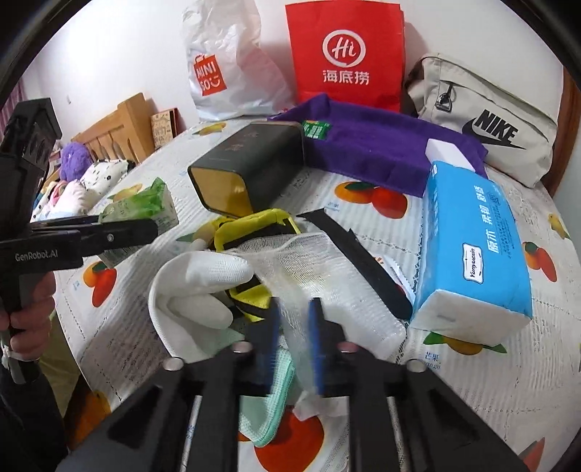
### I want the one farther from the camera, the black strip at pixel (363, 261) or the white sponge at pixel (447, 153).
the white sponge

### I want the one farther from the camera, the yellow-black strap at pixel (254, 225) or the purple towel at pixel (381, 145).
the purple towel

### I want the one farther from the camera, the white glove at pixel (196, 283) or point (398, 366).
the white glove at pixel (196, 283)

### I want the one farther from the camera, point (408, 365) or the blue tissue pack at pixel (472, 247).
the blue tissue pack at pixel (472, 247)

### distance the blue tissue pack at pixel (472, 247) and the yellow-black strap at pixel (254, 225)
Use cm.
~16.6 centimetres

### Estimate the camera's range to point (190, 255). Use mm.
~127 millimetres

